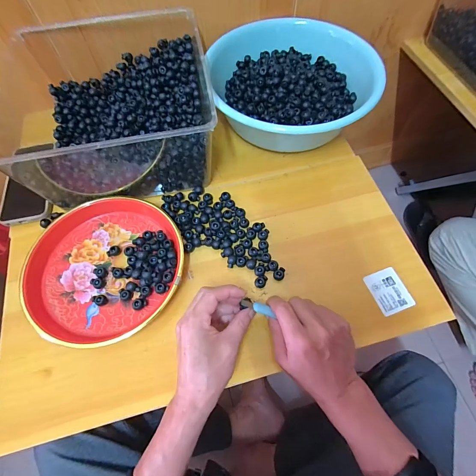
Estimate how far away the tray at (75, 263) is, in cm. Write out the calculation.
Opposite edges: (21, 275), (182, 274)
Real size ≈ 23.7 cm
Apparent size = √((182 − 21)² + (275 − 274)²) = 161 px
Focal length ≈ 290 px
Depth = focal length × real size ÷ apparent size = 290 × 23.7 ÷ 161 = 42.7 cm
